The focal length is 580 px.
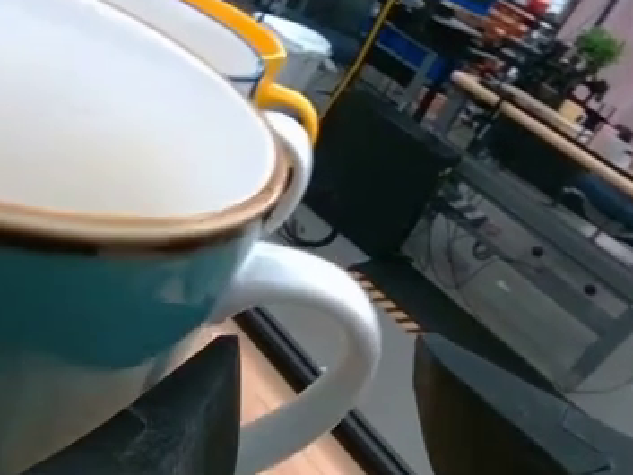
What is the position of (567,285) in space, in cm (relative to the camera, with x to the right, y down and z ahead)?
(126.3, 24.7, 300.4)

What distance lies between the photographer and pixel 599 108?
3076 mm

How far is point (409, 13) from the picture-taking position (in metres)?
2.907

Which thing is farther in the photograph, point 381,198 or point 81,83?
point 381,198

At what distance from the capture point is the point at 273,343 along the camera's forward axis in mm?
467

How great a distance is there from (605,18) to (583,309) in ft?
5.077

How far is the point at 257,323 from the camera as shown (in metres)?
0.478

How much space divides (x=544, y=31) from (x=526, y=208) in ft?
3.866

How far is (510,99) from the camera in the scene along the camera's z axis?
2727 mm

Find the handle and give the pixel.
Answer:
(327,318)

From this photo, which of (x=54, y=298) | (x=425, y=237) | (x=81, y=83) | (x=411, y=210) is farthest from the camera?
(x=425, y=237)

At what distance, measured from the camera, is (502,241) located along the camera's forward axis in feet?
10.197

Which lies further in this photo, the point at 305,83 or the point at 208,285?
the point at 305,83

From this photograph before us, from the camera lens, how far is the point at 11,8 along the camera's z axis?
103mm

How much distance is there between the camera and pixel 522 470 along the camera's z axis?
0.229ft

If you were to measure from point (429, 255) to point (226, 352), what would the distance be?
9.508 feet

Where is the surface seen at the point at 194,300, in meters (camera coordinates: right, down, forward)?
(-0.019, 0.010, 0.087)

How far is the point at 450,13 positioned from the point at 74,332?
3.161 metres
